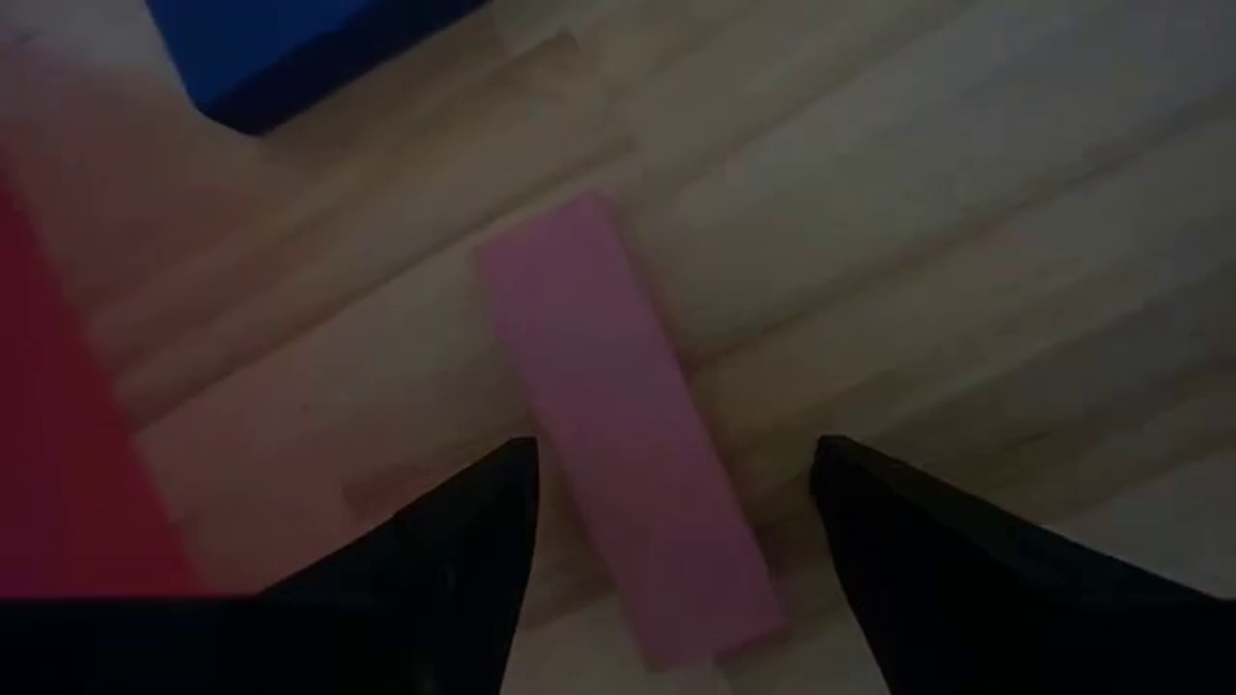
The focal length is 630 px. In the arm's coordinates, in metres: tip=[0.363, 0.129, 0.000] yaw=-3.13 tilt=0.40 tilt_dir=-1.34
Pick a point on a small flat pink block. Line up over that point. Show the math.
Small flat pink block: at (618, 485)
Going straight down, the gripper lands at: (680, 462)
Offset right in the picture ≈ -0.010 m
Offset up in the picture ≈ -0.003 m
Picture right, in the arm's axes = (cos(yaw), sin(yaw)) = (cos(-3.13), sin(-3.13)) = (-1.000, -0.012)
Picture up, in the arm's axes = (-sin(yaw), cos(yaw)) = (0.012, -1.000)
Move = offset right * picture right + offset up * picture up = -0.010 * (-1.000, -0.012) + (-0.003) * (0.012, -1.000) = (0.010, 0.003) m
New position = tip + move = (0.363, 0.129) + (0.010, 0.003) = (0.373, 0.132) m
Length of the move = sqrt(0.010^2 + 0.003^2) = 0.010 m
Lined up already (within 0.02 m)? 0.010 < 0.02, so yes
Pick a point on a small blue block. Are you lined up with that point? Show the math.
Small blue block: at (292, 49)
Going straight down, the gripper lands at: (680, 462)
Offset right in the picture ≈ -0.066 m
Offset up in the picture ≈ 0.072 m
Picture right, in the arm's axes = (cos(yaw), sin(yaw)) = (cos(-3.13), sin(-3.13)) = (-1.000, -0.012)
Picture up, in the arm's axes = (-sin(yaw), cos(yaw)) = (0.012, -1.000)
Move = offset right * picture right + offset up * picture up = -0.066 * (-1.000, -0.012) + 0.072 * (0.012, -1.000) = (0.067, -0.071) m
New position = tip + move = (0.363, 0.129) + (0.067, -0.071) = (0.430, 0.058) m
Length of the move = sqrt(0.067^2 + (-0.071)^2) = 0.098 m
Lined up (within 0.02 m)? 0.098 >= 0.02, so no
